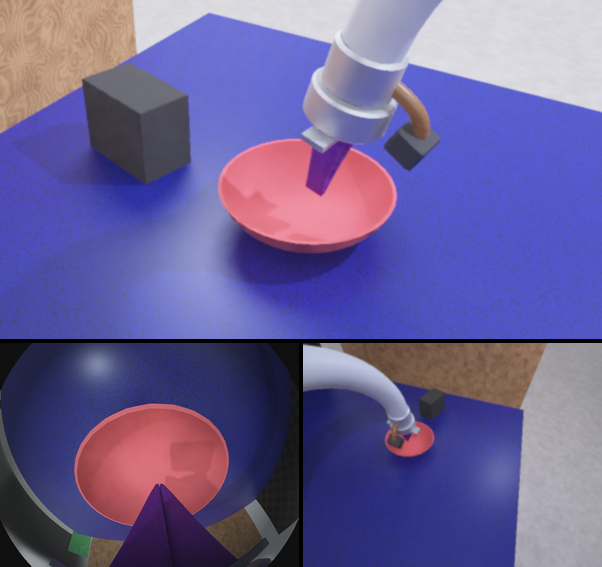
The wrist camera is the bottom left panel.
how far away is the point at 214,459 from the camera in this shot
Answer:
The camera is 9.3 cm from the point at 214,459.
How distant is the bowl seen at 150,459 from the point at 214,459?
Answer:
Best guess: 7.2 cm.
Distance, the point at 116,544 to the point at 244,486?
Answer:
roughly 63.8 cm
